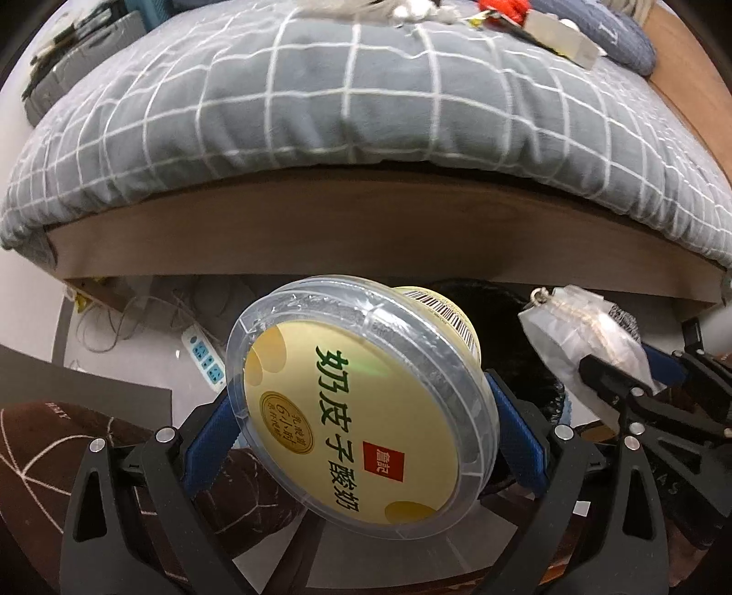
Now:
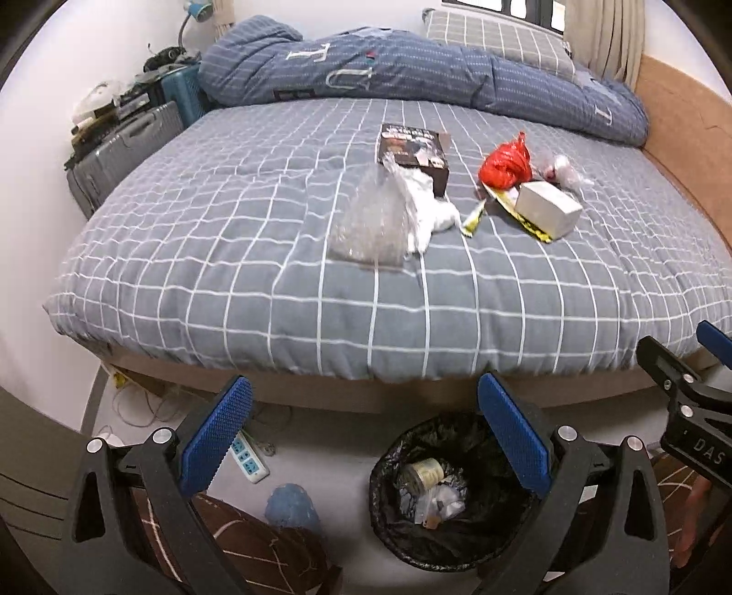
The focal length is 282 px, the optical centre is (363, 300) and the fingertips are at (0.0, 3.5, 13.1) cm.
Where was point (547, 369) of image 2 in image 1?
[597, 179]
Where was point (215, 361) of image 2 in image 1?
[132, 176]
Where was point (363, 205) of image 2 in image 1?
out of view
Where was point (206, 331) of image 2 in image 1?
[124, 134]
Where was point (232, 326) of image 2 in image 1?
[155, 112]
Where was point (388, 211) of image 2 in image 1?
out of view
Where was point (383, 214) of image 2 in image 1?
out of view
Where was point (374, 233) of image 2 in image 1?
out of view
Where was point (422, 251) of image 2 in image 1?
[417, 18]
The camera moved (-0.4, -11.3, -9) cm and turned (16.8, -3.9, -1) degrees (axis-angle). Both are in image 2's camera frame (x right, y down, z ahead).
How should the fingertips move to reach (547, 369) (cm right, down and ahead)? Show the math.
Same point in image 1: (597, 179)
Lens distortion: too large to triangulate
Depth ~ 23.5 cm
Right of the camera ~ 18.6 cm
Down from the camera ~ 6.9 cm
From the fingertips = (right, down, depth) - fingertips = (18.6, 6.9, 23.5) - (0.0, 3.5, 13.1) = (18.6, 3.4, 10.4) cm
Between the fingers? no
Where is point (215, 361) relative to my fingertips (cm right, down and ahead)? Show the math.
Same point in image 1: (132, 176)
Lens distortion: too large to triangulate
Depth ~ 26.5 cm
Right of the camera ~ -15.7 cm
Down from the camera ~ 6.4 cm
From the fingertips = (right, down, depth) - fingertips = (-15.7, 6.4, 26.5) - (0.0, 3.5, 13.1) = (-15.7, 2.9, 13.4) cm
Between the fingers? no
